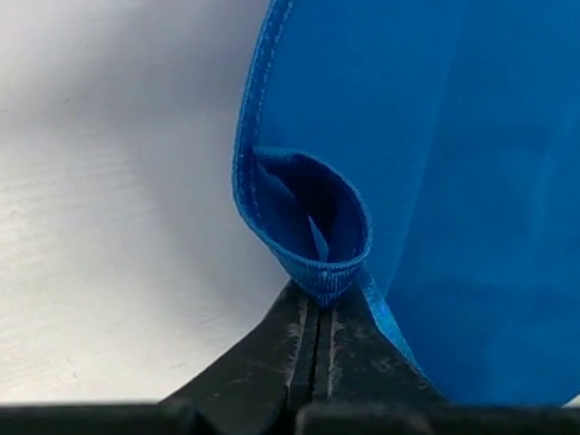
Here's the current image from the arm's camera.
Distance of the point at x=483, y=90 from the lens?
The camera is 0.249 m from the point at x=483, y=90.
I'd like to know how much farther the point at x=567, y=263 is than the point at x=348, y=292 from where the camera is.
I'd say 0.180 m.
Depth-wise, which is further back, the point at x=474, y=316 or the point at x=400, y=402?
The point at x=474, y=316, I'd say.
